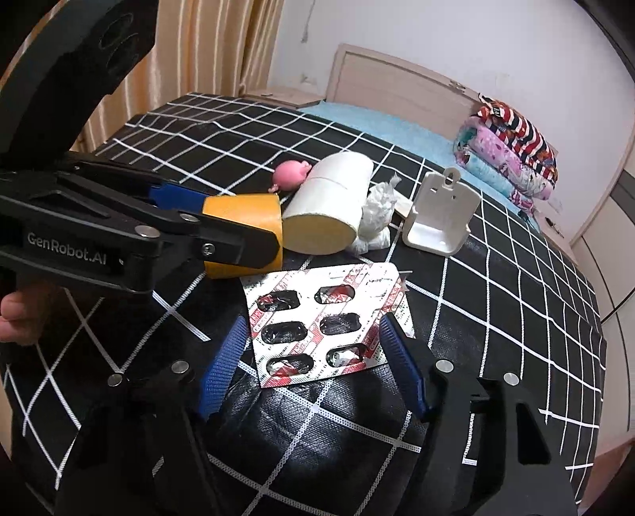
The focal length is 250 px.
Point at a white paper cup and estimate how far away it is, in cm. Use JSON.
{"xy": [320, 219], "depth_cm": 14.2}
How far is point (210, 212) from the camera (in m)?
0.113
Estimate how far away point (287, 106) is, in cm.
143.7
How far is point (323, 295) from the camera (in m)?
0.131
